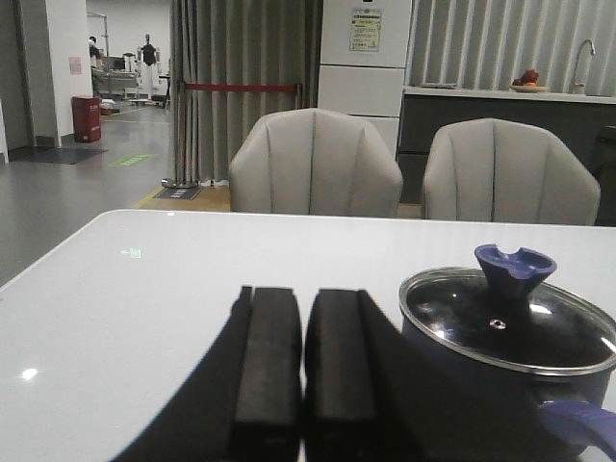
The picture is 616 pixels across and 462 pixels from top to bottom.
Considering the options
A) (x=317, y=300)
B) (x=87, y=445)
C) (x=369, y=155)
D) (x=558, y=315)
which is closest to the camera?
(x=317, y=300)

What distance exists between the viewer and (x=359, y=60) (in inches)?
122.98

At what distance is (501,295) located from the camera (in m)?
0.379

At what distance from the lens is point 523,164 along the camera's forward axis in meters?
1.373

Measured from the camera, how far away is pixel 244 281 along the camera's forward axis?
0.631 m

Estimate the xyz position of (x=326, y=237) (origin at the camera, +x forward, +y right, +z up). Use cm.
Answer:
(81.2, 3.1, -4.8)

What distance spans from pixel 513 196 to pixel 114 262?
112.7cm

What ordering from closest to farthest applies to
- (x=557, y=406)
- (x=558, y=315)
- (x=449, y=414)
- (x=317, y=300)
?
(x=449, y=414), (x=317, y=300), (x=557, y=406), (x=558, y=315)

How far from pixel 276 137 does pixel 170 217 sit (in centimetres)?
57.5

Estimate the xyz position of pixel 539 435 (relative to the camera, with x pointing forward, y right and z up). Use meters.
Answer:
(0.067, 0.032, -0.032)

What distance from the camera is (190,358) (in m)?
0.458

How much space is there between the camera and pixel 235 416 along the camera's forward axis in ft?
0.242

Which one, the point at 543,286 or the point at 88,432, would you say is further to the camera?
the point at 543,286

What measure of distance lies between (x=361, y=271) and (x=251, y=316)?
0.587 m

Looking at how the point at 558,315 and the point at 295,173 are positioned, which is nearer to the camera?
the point at 558,315

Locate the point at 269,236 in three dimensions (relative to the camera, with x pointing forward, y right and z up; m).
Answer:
(0.802, -0.068, -0.045)

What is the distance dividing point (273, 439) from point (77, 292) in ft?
1.901

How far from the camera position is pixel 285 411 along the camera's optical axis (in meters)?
0.077

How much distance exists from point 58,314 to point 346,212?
955 millimetres

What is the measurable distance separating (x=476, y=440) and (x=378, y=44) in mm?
3244

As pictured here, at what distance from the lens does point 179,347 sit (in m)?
0.474

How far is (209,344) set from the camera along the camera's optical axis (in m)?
0.484

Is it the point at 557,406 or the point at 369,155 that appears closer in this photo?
the point at 557,406
